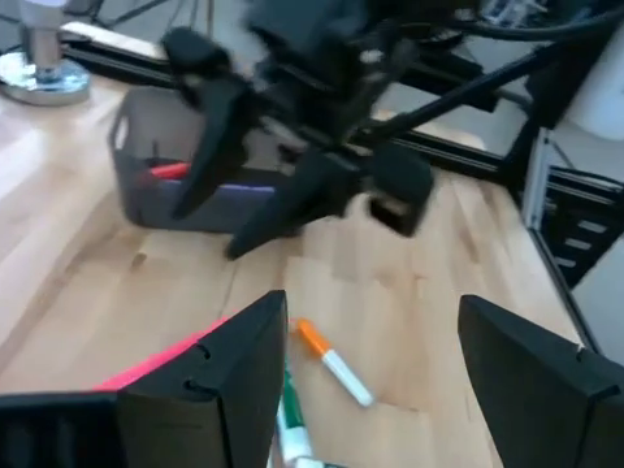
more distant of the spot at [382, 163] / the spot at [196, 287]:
The spot at [196, 287]
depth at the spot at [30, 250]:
14.0 inches
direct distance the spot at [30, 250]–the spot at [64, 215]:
2.0 inches
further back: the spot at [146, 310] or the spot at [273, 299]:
The spot at [146, 310]
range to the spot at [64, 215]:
15.6 inches
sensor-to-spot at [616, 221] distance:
26.5 inches
